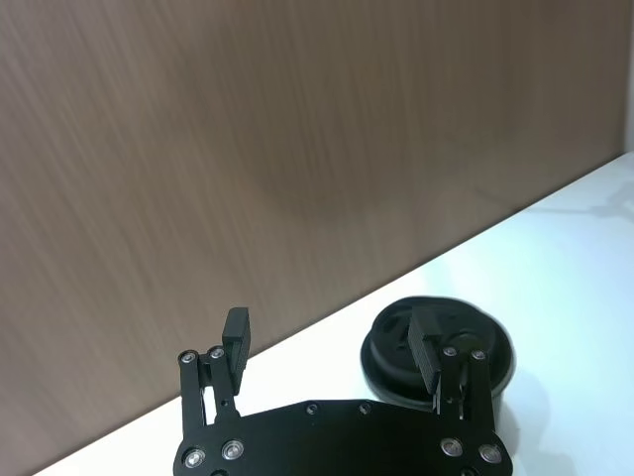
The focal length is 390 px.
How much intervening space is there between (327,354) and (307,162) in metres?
0.199

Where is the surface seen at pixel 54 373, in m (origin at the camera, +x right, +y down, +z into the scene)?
(-0.230, 0.117, 0.340)

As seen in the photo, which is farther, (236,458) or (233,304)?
(233,304)

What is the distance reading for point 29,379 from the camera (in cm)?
33.1

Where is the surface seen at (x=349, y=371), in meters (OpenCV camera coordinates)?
(0.032, 0.127, 0.375)

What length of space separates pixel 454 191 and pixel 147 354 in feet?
1.334

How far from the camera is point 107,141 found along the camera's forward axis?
0.311 meters

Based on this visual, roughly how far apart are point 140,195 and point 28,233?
8.7cm

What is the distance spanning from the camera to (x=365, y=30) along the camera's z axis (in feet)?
1.275

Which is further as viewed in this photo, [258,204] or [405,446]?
[258,204]

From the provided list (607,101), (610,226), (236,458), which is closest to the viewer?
(236,458)

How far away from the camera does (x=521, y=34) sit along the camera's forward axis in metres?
0.487

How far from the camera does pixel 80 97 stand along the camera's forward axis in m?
0.294

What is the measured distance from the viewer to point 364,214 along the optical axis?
0.450m

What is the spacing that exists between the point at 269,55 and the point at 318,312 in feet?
0.910

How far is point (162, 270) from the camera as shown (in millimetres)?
360

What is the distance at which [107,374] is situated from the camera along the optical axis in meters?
0.361

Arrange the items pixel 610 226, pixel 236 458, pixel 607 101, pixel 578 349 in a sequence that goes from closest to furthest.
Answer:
pixel 236 458
pixel 578 349
pixel 610 226
pixel 607 101

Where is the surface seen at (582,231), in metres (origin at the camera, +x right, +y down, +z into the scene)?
(0.338, -0.011, 0.489)

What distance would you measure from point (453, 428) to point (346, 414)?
0.034 metres

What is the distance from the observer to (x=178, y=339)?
1.264 feet

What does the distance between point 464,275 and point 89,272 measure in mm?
395
